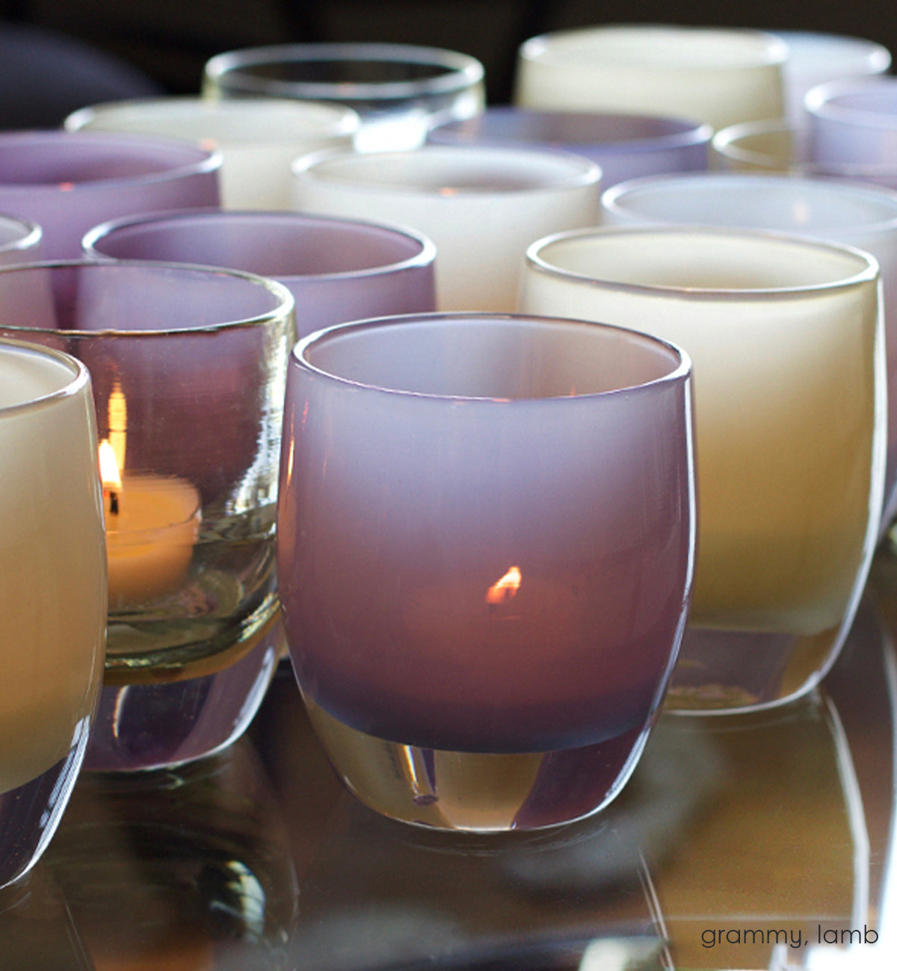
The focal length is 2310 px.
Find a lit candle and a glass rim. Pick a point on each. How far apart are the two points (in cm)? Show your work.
Lit candle: at (146, 531), depth ≈ 42.5 cm
Glass rim: at (488, 320), depth ≈ 44.5 cm
Offset in the image plane ≈ 7.5 cm
Depth offset = 44.5 - 42.5 = 2.0 cm
Distance = √(offset in the image plane² + depth offset²) = √(7.5² + 2.0²) = 7.8 cm
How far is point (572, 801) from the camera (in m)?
0.428
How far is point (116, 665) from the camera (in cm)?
43.5
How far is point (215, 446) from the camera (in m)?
0.427
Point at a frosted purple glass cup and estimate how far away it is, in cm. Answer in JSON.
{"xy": [483, 559], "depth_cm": 39.6}
